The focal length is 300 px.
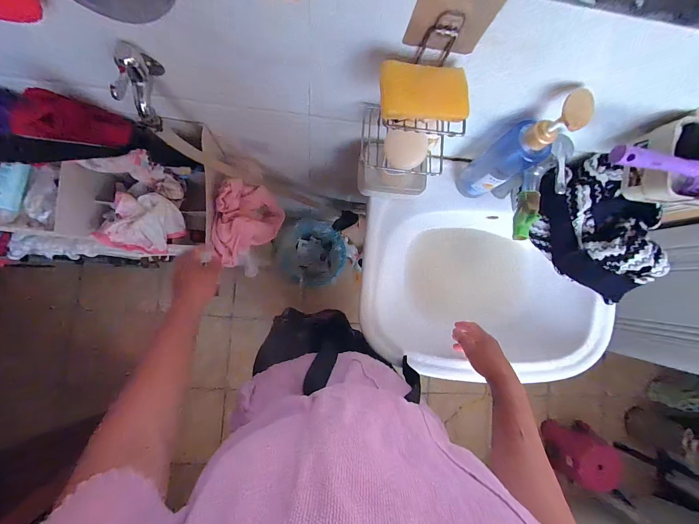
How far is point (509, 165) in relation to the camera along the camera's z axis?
1.645 feet

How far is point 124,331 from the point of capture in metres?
1.49

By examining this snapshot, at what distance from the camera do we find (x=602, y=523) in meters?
1.32

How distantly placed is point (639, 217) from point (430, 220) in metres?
0.44

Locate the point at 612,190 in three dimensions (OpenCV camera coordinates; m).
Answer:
(0.500, -0.137, 0.576)

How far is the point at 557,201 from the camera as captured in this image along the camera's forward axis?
0.61m

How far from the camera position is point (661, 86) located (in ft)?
1.61

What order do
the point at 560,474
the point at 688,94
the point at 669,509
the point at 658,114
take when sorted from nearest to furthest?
the point at 688,94 → the point at 658,114 → the point at 669,509 → the point at 560,474

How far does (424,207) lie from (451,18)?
1.268ft

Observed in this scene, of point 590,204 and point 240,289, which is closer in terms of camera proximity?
point 590,204

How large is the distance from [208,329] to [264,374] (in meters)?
0.96

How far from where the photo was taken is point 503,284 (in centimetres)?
73.7

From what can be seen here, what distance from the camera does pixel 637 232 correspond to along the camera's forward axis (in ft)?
2.03

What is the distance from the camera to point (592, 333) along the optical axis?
667mm

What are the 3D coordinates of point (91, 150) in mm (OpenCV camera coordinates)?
(-439, -189, 515)

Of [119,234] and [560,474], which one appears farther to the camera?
[560,474]

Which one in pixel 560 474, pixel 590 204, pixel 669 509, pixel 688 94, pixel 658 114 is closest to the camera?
pixel 688 94

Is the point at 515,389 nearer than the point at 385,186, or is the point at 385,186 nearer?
the point at 515,389

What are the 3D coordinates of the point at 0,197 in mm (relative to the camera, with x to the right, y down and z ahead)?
(-568, -105, 492)

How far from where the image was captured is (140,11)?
0.716ft

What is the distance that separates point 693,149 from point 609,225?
217 millimetres

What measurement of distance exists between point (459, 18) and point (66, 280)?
1.70 meters

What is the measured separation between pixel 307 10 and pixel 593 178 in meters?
0.57
